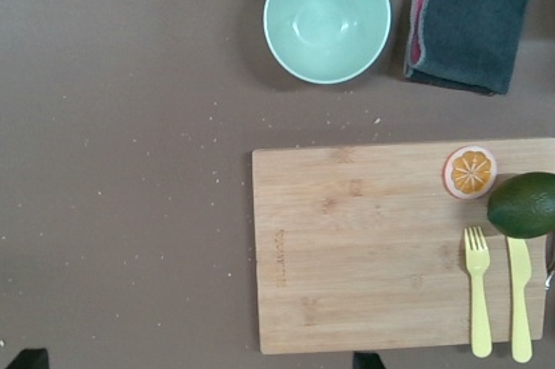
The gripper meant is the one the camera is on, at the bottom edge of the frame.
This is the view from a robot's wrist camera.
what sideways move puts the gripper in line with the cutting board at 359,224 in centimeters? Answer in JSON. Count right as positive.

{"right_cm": 14.5}

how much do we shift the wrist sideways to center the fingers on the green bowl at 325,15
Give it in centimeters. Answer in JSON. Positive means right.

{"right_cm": 10.1}

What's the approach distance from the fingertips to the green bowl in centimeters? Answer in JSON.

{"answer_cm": 37.5}

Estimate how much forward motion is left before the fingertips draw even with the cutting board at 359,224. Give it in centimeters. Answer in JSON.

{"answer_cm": 39.6}

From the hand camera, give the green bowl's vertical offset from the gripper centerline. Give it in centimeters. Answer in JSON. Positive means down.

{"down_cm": -18.1}

